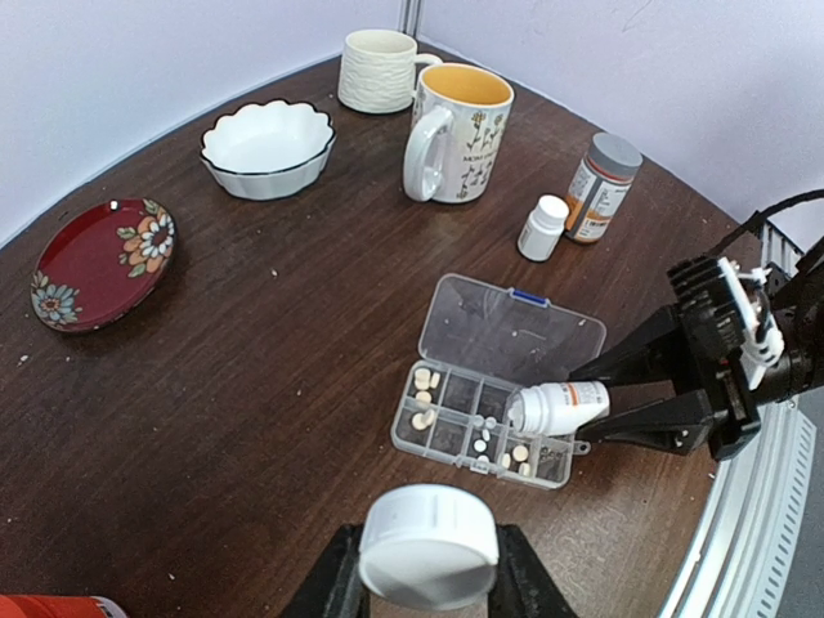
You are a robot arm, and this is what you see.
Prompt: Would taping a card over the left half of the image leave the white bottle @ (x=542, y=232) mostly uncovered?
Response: yes

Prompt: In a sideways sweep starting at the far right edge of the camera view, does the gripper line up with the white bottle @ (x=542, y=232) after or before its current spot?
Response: before

